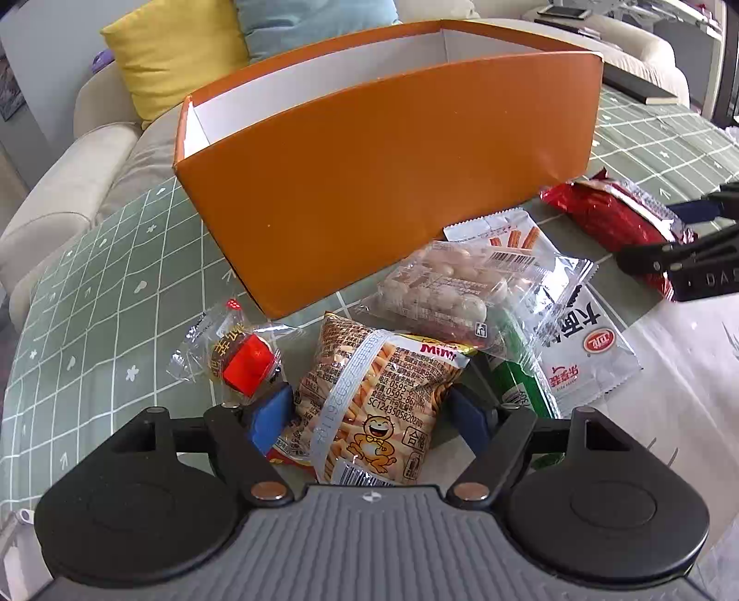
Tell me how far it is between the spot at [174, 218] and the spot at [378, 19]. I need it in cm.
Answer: About 81.4 cm.
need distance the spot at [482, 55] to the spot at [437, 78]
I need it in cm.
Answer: About 21.6 cm.
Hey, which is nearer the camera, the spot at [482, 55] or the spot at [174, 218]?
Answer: The spot at [482, 55].
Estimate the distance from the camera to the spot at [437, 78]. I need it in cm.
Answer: About 13.7 cm.
